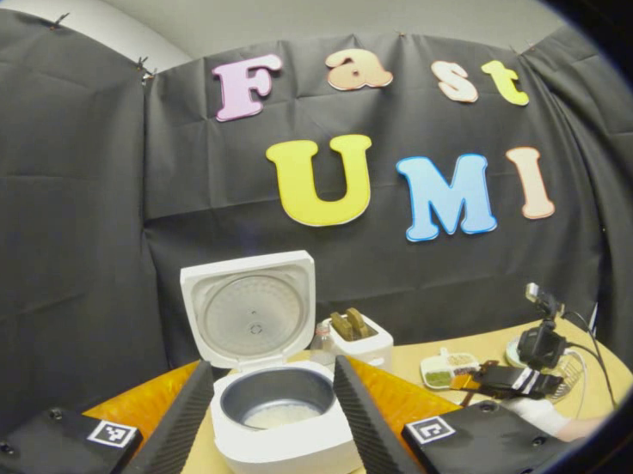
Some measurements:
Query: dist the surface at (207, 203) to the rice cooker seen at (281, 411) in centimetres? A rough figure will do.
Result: 78 cm
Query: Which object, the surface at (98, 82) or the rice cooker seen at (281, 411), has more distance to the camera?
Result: It's the surface at (98, 82).
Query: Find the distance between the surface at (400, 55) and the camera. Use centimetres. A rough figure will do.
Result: That's 88 cm.
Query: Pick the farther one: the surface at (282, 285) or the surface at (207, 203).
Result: The surface at (207, 203) lies farther out.
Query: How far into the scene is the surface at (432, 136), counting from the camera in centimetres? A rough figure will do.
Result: About 89 cm.
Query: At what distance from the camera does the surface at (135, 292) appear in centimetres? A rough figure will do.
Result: Estimated at 80 cm.
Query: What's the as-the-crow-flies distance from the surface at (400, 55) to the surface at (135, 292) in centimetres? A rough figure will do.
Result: roughly 150 cm
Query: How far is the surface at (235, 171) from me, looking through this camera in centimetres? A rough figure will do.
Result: Maybe 91 cm.
